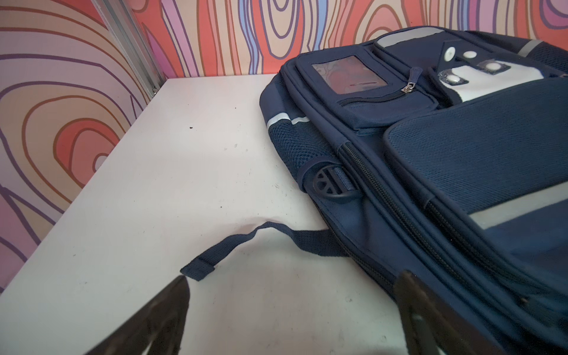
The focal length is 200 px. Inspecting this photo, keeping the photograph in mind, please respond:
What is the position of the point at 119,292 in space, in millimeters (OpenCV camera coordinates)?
(-137, 91, 164)

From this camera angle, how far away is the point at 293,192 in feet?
0.697

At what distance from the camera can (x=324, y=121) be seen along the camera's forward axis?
0.205 metres

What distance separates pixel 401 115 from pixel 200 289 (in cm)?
23.7

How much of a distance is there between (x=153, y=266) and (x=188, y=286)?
11.3 cm

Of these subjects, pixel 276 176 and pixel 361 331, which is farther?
pixel 276 176

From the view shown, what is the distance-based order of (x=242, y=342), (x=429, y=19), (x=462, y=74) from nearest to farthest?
(x=242, y=342) < (x=462, y=74) < (x=429, y=19)

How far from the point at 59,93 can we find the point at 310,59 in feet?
1.142

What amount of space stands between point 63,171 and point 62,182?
1.3 centimetres

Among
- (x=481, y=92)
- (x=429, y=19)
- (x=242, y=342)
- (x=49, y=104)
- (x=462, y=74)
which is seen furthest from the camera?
(x=429, y=19)

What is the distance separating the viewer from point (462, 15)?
341 mm

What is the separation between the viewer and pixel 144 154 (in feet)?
0.868

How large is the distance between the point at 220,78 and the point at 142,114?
148 mm

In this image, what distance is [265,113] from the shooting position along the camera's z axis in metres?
0.260

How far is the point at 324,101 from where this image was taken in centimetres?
22.4

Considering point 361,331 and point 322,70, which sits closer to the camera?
point 361,331

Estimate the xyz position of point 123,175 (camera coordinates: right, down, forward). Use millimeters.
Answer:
(-198, 1, 243)

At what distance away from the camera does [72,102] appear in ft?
0.922

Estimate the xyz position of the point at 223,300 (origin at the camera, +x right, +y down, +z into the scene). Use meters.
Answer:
(-0.048, 0.092, 0.155)

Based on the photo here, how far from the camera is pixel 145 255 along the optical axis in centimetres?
18.1

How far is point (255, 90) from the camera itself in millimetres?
349

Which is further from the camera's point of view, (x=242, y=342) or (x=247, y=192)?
(x=247, y=192)

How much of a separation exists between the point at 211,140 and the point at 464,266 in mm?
275
